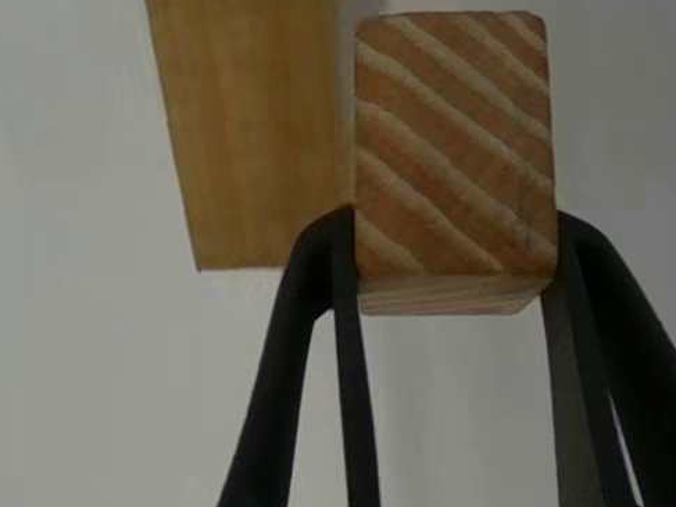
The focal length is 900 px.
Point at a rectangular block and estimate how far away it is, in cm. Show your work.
Location: (455, 207)
Edge pixels: (455, 13), (455, 313)
Apparent size = 313 - 13 = 300 px
Real size ~ 3.8 cm
Depth = focal length * real size / apparent size = 900 * 3.8 / 300 = 11.4 cm
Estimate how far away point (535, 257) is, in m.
0.108
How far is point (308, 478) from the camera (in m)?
0.241
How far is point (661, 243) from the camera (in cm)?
20.1
